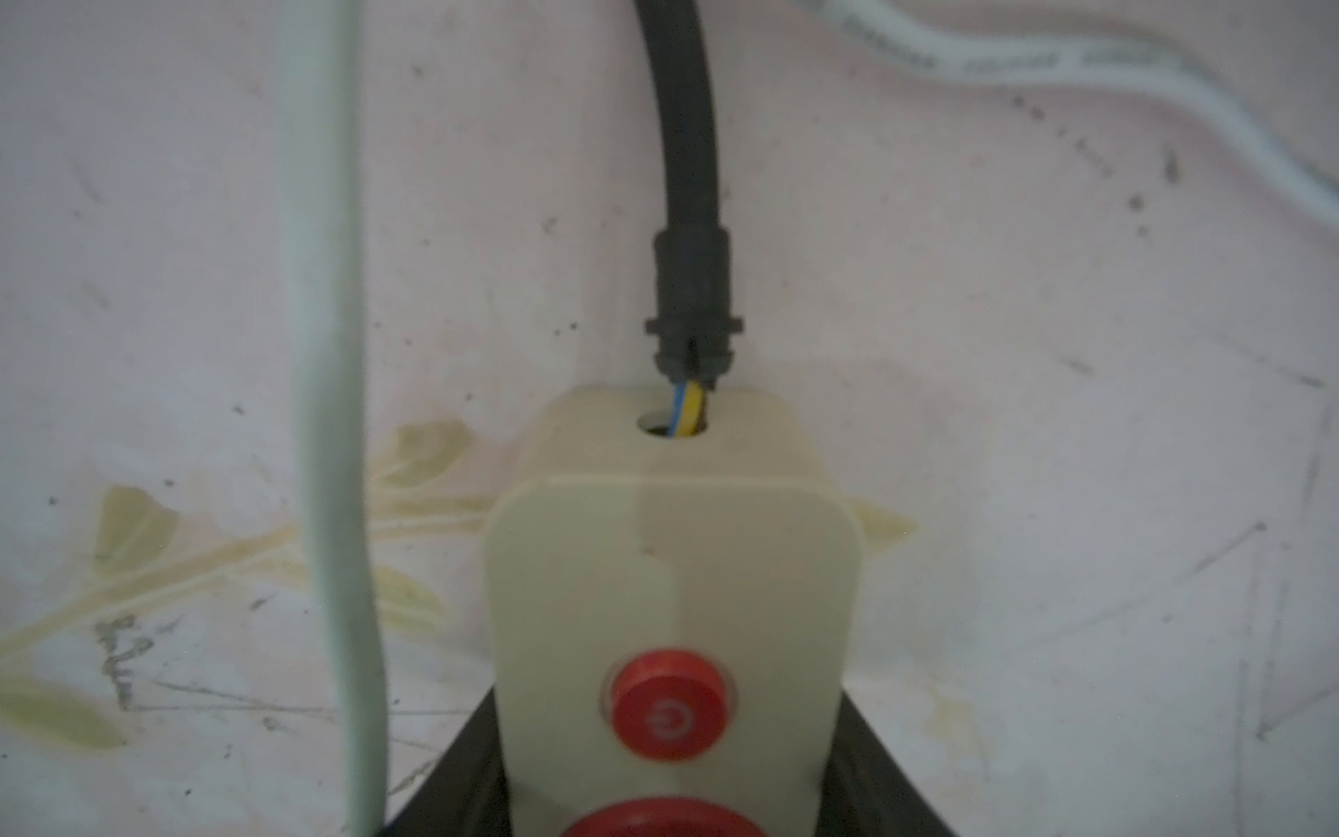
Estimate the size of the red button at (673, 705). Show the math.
Physical span ≈ 1.6 cm
Endpoints: (609, 705), (728, 705)
Span in pixels = 728 - 609 = 119 px
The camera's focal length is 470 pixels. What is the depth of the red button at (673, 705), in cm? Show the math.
Depth = focal length * physical span / span in pixels = 470 * 1.6 / 119 = 6.3 cm
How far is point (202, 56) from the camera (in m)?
0.064
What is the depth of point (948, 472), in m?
0.088
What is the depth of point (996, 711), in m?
0.108
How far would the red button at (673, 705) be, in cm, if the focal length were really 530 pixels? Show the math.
Depth = focal length * physical span / span in pixels = 530 * 1.6 / 119 = 7.1 cm
